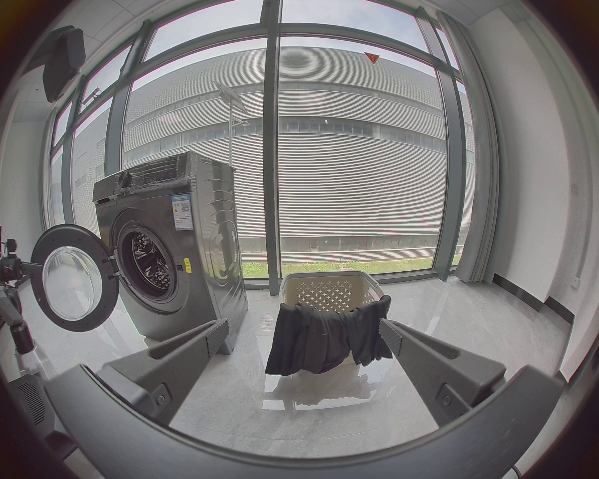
**Determine whether the spot at pixel 428,255 is positioned farther from the camera than the spot at pixel 223,266. (Y/N)**
Y.

**camera to the spot at pixel 328,102 distance pls
Use centimeters. A rough figure will do.**
It's 87 centimeters away.

**Does the gap between the lens and the spot at pixel 402,160 exceed 61 centimeters? (Y/N)**
Y.

**If I'm looking through this camera, how far away is the spot at pixel 209,133 in centimeters? A rough figure will do.**
91 centimeters or so.

**How far from the spot at pixel 428,255 is the spot at pixel 209,133 in centimeters? A rough figure will do.**
It's about 204 centimeters.

**distance the spot at pixel 294,143 and the spot at pixel 402,160
Use centimeters. A rough figure will do.**
Best guess: 80 centimeters.

